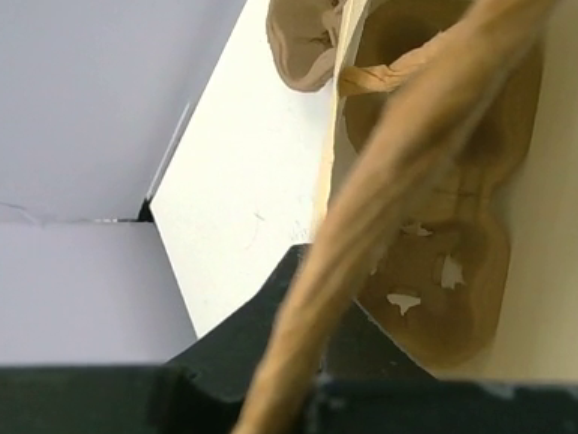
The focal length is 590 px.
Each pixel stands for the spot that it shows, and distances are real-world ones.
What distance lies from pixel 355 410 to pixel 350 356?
0.166 ft

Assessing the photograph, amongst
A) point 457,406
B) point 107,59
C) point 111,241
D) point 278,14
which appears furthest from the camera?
point 111,241

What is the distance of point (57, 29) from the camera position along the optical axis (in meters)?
0.605

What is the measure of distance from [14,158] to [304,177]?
1.228 ft

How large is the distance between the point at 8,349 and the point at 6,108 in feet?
0.852

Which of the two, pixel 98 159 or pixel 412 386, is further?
pixel 98 159

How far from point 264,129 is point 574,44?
1.393 feet

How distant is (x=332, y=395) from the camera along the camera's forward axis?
0.034m

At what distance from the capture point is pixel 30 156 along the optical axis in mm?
716

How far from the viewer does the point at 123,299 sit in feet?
2.552

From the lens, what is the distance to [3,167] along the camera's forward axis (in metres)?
0.712

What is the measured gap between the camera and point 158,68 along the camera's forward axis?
0.693m

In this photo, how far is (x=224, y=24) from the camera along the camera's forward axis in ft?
2.206

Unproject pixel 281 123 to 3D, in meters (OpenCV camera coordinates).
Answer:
(-0.006, -0.090, 0.570)

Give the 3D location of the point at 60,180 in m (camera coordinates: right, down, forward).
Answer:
(-0.286, -0.046, 0.765)

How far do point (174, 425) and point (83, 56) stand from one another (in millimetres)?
664

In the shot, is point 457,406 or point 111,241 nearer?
point 457,406

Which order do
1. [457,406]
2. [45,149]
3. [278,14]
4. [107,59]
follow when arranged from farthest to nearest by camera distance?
1. [45,149]
2. [107,59]
3. [278,14]
4. [457,406]

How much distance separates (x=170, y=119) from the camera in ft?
2.495

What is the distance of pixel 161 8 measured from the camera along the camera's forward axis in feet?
2.079

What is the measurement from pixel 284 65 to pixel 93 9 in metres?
0.249

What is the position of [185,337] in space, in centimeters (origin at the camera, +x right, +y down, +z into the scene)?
(-13.1, 15.3, 77.5)

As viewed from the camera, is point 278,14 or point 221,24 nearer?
point 278,14
